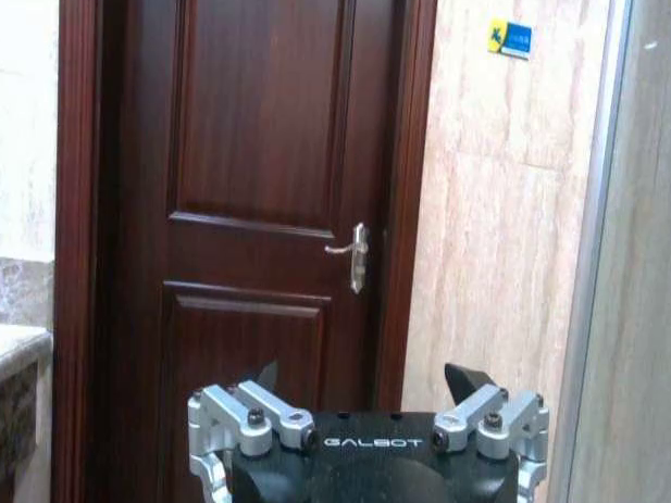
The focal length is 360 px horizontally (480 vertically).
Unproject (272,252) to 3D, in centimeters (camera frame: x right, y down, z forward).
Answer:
(-17.2, 0.2, 97.1)

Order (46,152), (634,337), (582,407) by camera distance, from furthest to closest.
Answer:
(582,407) > (634,337) > (46,152)

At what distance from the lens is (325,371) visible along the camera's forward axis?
39.85 inches

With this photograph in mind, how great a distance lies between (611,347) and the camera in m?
0.94

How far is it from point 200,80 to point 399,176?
1.796 ft

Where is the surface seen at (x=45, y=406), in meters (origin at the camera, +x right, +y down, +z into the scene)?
(-0.666, 0.268, 0.820)

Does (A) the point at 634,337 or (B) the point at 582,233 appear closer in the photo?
(A) the point at 634,337

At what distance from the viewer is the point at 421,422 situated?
5.56 inches

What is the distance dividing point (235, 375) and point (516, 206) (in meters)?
0.85

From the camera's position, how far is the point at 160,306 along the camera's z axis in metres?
0.94

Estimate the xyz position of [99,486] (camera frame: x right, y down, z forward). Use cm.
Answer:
(-60.3, 45.0, 90.7)

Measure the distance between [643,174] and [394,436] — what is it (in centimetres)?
111.7

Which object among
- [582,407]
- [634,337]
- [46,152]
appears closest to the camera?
[46,152]

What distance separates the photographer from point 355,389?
1027mm

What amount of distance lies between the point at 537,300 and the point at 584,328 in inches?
5.71

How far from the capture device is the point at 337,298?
1004 mm

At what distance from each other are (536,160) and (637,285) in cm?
34.9

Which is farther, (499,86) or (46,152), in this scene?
(499,86)

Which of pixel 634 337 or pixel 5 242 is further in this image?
pixel 634 337

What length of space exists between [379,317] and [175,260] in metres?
0.55

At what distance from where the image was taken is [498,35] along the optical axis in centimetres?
93.1

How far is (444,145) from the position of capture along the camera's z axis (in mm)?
926

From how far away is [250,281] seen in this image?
0.97 m
